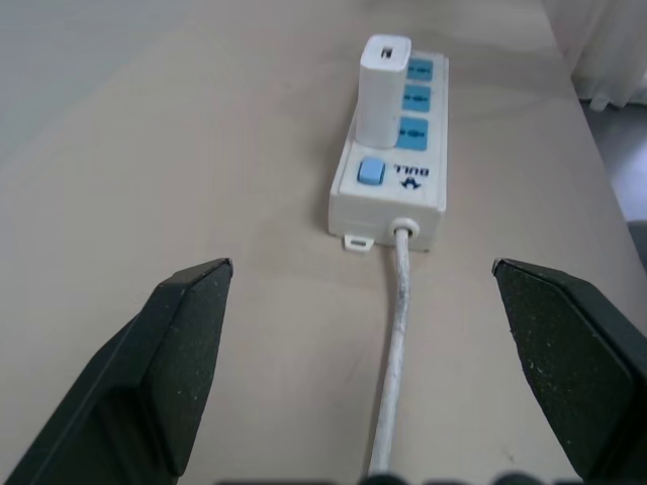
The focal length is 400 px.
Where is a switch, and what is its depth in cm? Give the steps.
Pixel: (372, 172)
Edge pixels: (359, 169), (383, 173)
Size in pixels = √((383 - 359)² + (173 - 169)²) = 24 px
Real size ≈ 1.2 cm
Distance from the camera = focal length × real size / size in pixels = 400 × 1.2 / 24 = 20.0 cm
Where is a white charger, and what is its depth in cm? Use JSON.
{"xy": [384, 76], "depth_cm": 17.9}
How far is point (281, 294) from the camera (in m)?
0.188
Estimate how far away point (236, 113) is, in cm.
28.2
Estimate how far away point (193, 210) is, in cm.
22.1
